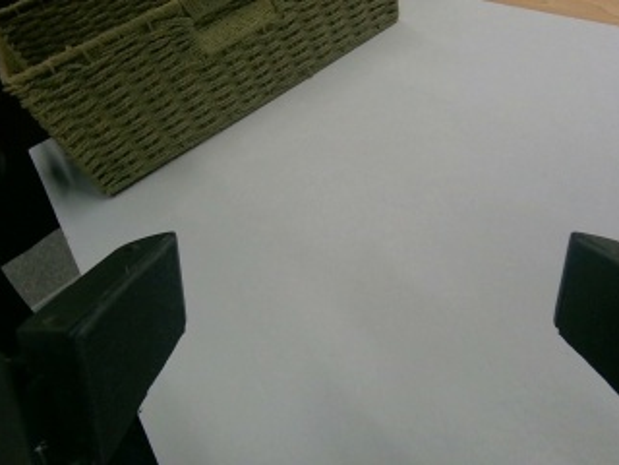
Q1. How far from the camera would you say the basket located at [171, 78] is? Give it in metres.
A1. 0.379 m

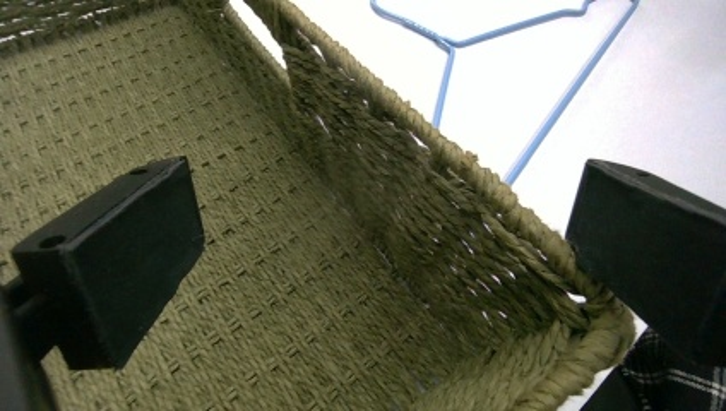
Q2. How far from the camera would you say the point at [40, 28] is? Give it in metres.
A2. 0.284 m

